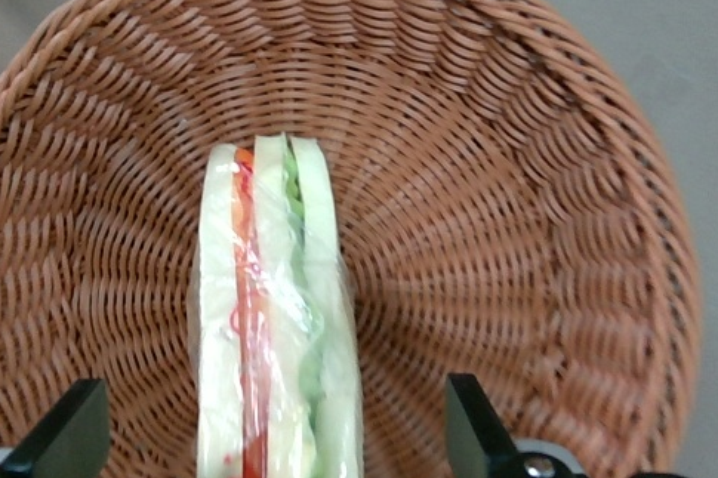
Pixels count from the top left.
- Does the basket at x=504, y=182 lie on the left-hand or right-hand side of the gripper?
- right
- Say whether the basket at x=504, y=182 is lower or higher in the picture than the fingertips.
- higher
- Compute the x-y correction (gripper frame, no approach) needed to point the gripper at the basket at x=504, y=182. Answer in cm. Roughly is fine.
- right 9 cm; up 3 cm
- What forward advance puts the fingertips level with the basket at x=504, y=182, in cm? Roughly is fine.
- 9 cm
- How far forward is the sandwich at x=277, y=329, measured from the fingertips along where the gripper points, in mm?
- 15 mm
